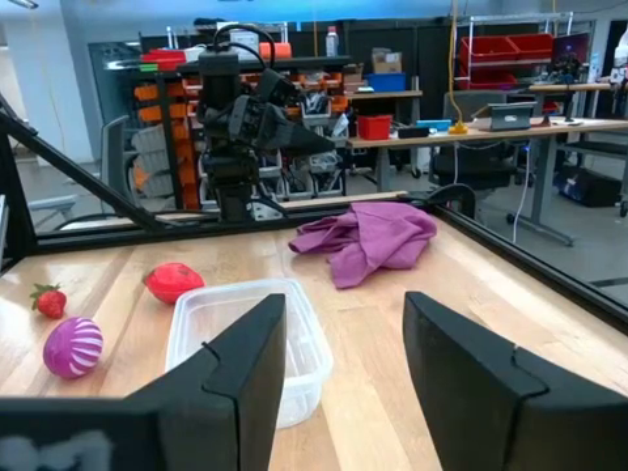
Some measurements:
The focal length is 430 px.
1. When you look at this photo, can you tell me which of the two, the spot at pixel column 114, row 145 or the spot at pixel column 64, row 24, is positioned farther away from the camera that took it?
spot at pixel column 64, row 24
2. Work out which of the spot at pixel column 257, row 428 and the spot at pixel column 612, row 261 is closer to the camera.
spot at pixel column 257, row 428
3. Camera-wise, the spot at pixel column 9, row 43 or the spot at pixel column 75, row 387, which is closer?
spot at pixel column 75, row 387
